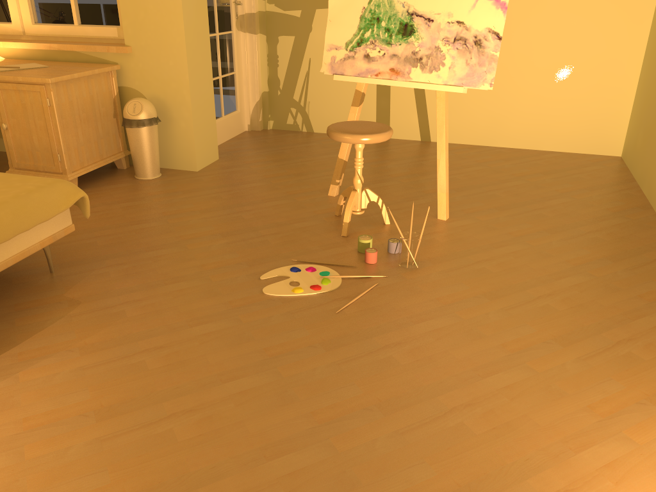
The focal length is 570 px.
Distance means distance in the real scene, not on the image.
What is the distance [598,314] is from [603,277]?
14.3 inches

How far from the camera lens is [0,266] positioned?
7.45 feet

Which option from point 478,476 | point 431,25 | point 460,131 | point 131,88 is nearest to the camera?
point 478,476

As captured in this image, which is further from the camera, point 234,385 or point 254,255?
point 254,255

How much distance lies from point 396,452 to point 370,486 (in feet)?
0.49

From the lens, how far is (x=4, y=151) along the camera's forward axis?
14.8 feet

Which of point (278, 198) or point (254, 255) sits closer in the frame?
point (254, 255)

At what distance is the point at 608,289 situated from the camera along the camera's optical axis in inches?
99.9

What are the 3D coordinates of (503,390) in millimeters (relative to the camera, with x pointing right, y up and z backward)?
(587, -482, -1896)

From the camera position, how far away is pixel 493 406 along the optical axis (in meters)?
1.82

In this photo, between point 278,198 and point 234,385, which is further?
point 278,198

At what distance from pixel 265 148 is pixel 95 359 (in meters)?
2.92

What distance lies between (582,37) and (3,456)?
4453 millimetres

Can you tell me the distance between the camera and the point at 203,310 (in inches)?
92.4

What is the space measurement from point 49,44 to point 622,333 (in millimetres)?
3956

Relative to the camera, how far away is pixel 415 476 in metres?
1.56

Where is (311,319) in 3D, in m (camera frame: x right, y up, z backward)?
(-0.07, -0.30, -2.29)

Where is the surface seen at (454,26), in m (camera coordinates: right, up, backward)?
(0.67, 1.16, -3.00)

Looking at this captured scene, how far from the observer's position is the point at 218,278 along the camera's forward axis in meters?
2.60

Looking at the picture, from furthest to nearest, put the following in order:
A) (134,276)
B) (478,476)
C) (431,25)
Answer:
(431,25) → (134,276) → (478,476)

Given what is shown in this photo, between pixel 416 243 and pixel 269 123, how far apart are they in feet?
9.85

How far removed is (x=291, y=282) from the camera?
2571 mm

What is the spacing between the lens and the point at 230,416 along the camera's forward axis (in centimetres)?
177
